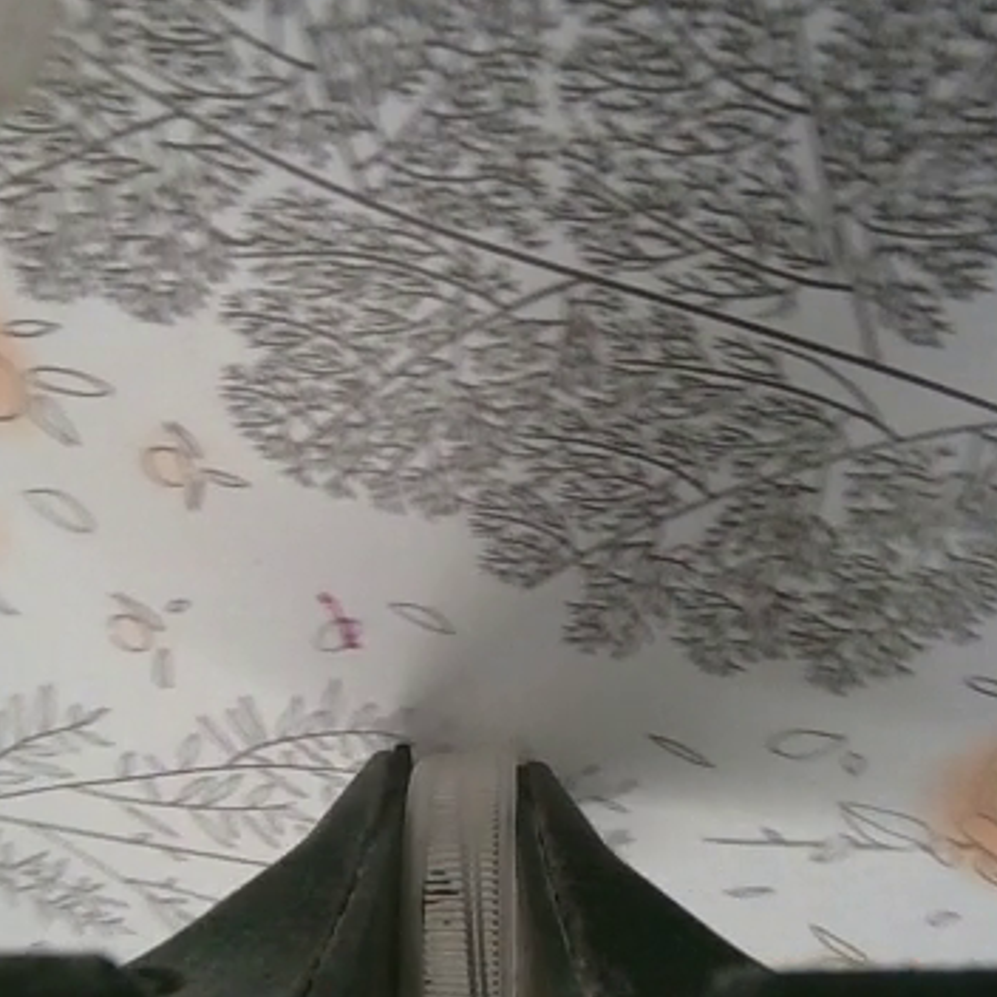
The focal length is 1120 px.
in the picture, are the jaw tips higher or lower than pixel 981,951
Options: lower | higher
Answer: higher
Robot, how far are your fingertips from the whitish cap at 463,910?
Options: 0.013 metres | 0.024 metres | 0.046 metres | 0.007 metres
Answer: 0.024 metres
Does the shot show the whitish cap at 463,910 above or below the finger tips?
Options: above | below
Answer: below
